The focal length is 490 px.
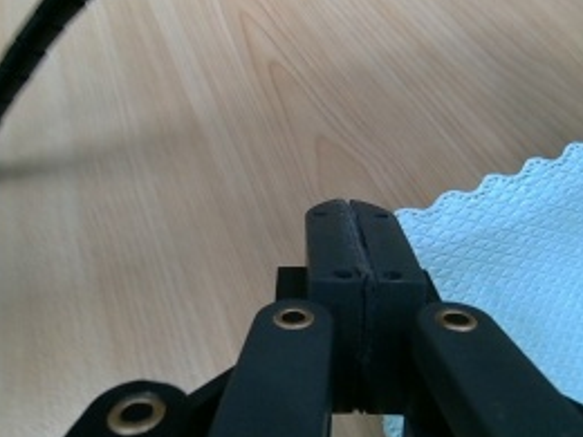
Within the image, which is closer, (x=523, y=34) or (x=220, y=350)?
(x=220, y=350)

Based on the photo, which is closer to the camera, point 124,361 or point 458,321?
point 458,321

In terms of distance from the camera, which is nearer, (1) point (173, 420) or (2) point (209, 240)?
(1) point (173, 420)

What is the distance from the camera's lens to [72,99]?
0.782 ft

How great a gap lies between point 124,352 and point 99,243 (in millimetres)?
47

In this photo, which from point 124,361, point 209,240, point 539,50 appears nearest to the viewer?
point 124,361

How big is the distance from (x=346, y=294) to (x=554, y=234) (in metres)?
0.136

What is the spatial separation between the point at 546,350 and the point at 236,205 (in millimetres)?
124

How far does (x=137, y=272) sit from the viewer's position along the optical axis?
0.585ft

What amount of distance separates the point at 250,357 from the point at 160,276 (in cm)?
12.2

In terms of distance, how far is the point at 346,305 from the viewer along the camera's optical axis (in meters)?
0.079

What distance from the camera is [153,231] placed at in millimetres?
190

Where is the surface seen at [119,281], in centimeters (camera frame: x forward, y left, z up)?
(17.6, 6.1, -2.3)

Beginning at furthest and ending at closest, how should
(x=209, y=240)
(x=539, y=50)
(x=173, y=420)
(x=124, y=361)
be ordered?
(x=539, y=50)
(x=209, y=240)
(x=124, y=361)
(x=173, y=420)

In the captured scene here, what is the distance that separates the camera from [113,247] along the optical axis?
18.5 centimetres

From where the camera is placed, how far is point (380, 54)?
25.9 cm

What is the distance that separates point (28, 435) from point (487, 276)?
6.21 inches

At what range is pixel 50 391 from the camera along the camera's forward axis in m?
0.153

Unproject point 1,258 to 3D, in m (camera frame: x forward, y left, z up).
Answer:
(0.183, 0.108, -0.015)

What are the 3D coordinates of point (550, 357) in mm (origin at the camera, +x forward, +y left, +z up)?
(158, -86, -46)

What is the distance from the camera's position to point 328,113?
0.231 metres

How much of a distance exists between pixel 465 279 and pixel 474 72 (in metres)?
0.127

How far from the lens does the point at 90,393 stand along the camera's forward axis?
152 mm
